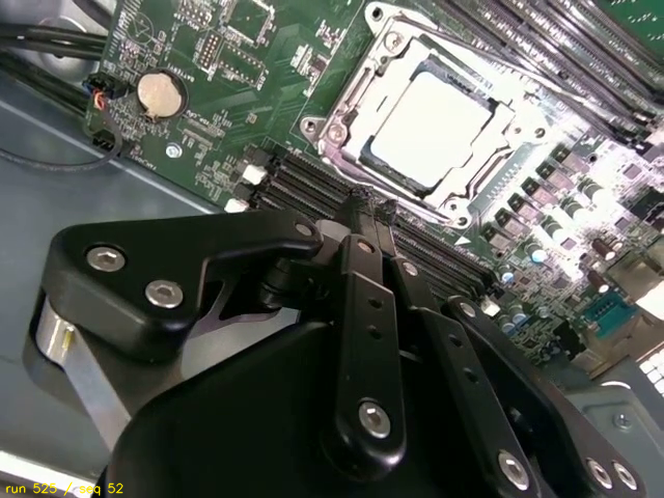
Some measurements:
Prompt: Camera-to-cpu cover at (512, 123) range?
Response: About 18.7 cm

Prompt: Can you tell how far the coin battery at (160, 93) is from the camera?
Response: About 18.6 cm

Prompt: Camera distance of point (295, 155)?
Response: About 20.3 cm

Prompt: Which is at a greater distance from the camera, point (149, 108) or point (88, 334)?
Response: Point (149, 108)

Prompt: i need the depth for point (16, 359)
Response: About 10.8 cm

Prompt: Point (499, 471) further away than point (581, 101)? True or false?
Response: False

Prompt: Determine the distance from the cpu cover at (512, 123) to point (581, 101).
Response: About 3.2 cm

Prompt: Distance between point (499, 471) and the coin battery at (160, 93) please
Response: About 19.2 cm

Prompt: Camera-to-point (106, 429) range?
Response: About 6.7 cm

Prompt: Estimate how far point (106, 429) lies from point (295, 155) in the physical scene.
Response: About 15.7 cm

